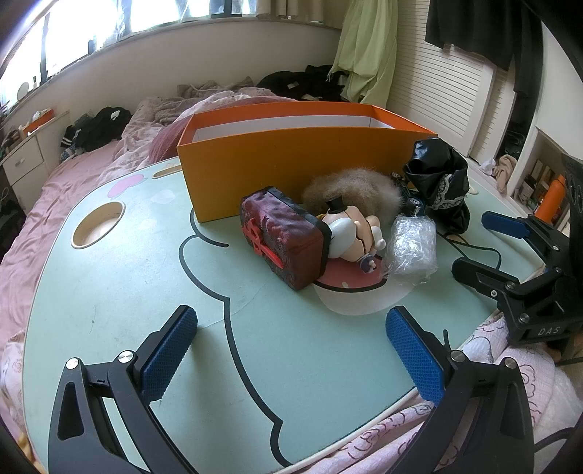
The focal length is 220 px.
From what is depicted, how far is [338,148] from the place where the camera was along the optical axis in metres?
0.167

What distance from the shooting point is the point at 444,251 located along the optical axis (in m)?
0.151

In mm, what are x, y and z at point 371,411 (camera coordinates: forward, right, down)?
(79, 41, 81)

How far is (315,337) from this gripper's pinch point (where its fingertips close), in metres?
0.028

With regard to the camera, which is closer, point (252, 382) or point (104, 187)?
point (252, 382)

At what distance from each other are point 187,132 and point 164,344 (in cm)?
18.4

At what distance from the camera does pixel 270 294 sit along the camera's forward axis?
0.134m

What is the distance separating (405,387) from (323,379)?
4.4 cm

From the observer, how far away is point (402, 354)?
0.090 m

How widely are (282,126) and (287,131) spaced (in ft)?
0.387

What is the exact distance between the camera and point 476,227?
16.5cm

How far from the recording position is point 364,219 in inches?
5.37

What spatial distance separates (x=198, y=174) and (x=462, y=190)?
0.651ft

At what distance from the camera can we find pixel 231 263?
153 mm

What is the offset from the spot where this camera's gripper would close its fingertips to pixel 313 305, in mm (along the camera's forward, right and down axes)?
(-4, 16, 2)

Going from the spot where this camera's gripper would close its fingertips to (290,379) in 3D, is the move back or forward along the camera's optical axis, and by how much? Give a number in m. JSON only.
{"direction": "back", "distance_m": 0.035}

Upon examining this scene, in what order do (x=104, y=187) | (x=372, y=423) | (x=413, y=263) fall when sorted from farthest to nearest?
(x=104, y=187)
(x=413, y=263)
(x=372, y=423)

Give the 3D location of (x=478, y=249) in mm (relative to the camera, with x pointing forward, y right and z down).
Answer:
(146, 172, 5)

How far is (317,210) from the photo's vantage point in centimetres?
16.4

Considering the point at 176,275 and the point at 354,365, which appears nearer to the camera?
the point at 354,365

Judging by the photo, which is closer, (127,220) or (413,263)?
(413,263)

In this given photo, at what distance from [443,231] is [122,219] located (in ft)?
1.091

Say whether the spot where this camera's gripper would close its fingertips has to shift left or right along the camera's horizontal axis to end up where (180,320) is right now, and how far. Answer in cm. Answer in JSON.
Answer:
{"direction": "left", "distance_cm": 5.2}

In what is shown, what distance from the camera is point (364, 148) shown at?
6.78 inches

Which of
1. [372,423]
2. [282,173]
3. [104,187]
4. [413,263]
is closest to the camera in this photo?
[372,423]

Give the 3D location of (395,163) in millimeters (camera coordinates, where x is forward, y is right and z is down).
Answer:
(192, 106, -79)

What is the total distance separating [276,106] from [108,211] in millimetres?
251
